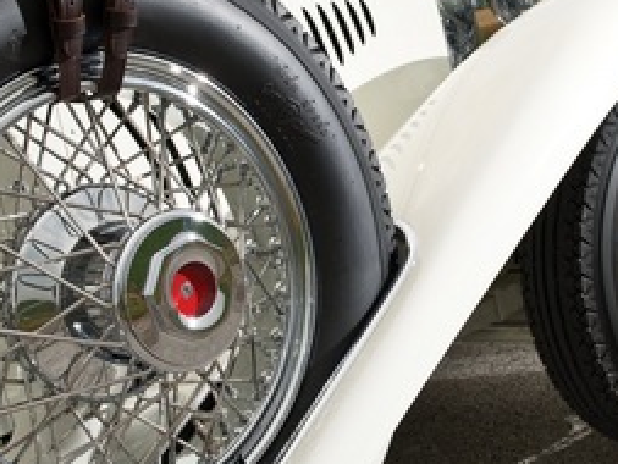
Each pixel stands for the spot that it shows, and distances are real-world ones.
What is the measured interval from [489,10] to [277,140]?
189 cm

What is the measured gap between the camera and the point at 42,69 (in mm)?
1881

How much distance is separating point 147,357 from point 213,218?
264 mm

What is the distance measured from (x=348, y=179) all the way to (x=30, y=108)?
562mm

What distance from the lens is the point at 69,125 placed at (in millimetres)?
2394

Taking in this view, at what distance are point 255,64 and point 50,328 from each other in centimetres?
54

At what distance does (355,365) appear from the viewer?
7.04ft

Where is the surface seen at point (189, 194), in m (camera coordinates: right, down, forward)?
(-0.19, -0.06, 2.07)

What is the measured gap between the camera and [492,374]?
12.1ft

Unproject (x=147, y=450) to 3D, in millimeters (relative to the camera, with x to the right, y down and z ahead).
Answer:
(-268, 365, 2138)

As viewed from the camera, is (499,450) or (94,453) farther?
(499,450)

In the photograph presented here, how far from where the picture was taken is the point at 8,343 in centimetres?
186

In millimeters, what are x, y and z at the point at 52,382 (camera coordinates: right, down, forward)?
(-376, 220, 1883)

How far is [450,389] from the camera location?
3.66 m

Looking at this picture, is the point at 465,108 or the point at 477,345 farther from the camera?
the point at 477,345

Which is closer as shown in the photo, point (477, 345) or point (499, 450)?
point (499, 450)

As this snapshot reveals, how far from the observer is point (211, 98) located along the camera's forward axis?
2034 mm

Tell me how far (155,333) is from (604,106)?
3.58 ft

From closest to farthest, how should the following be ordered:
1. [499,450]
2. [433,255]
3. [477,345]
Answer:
[433,255] < [499,450] < [477,345]

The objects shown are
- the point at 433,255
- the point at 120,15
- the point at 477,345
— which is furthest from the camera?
the point at 477,345

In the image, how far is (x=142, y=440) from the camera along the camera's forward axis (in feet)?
7.09

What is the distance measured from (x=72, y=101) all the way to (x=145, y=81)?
5.1 inches

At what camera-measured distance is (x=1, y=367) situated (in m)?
1.93
